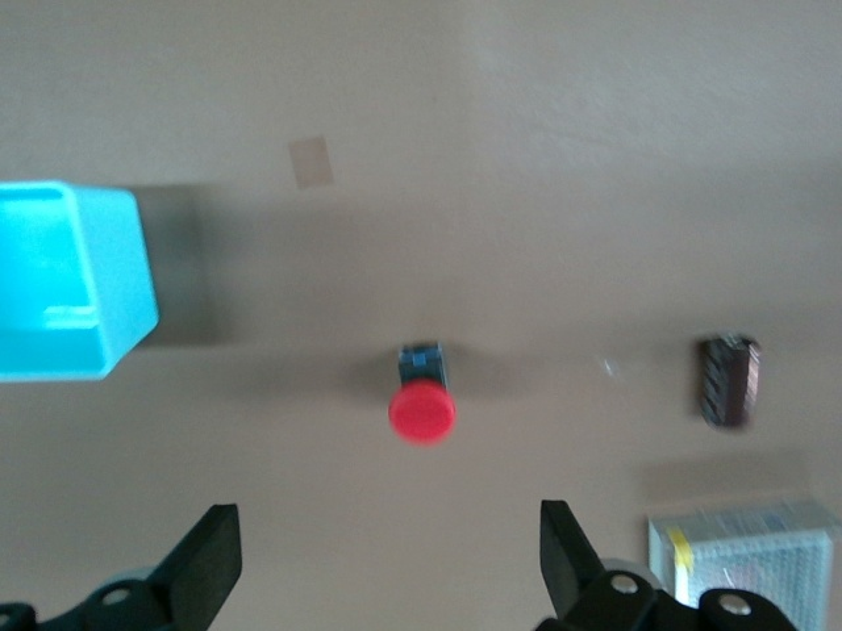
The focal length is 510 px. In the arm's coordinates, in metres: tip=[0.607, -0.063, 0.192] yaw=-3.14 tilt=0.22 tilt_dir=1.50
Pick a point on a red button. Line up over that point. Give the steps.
Red button: pixel (422, 408)
Going straight down, the gripper lands at: (414, 324)
Error right in the image ≈ 0.007 m
Error up in the image ≈ -0.027 m
Image right, in the arm's axes = (cos(yaw), sin(yaw)) = (cos(-3.14), sin(-3.14)) = (-1.000, -0.002)
Image up, in the arm's axes = (-sin(yaw), cos(yaw)) = (0.002, -1.000)
Move = error right × image right + error up × image up = 0.007 × (-1.000, -0.002) + (-0.027) × (0.002, -1.000) = (-0.007, 0.027) m
Goal = tip + move = (0.607, -0.063) + (-0.007, 0.027) = (0.600, -0.036) m
Distance to move = √((-0.007)² + 0.027²) = 0.028 m
Lined up before moving (within 0.02 m)? 0.028 ≥ 0.02, so no
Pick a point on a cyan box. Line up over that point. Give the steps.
Cyan box: pixel (76, 295)
Going straight down, the gripper lands at: (414, 324)
Error right in the image ≈ -0.229 m
Error up in the image ≈ 0.025 m
Image right, in the arm's axes = (cos(yaw), sin(yaw)) = (cos(-3.14), sin(-3.14)) = (-1.000, -0.002)
Image up, in the arm's axes = (-sin(yaw), cos(yaw)) = (0.002, -1.000)
Move = error right × image right + error up × image up = -0.229 × (-1.000, -0.002) + 0.025 × (0.002, -1.000) = (0.229, -0.025) m
Goal = tip + move = (0.607, -0.063) + (0.229, -0.025) = (0.836, -0.088) m
Distance to move = √(0.229² + (-0.025)²) = 0.230 m
Lined up before moving (within 0.02 m)? 0.230 ≥ 0.02, so no
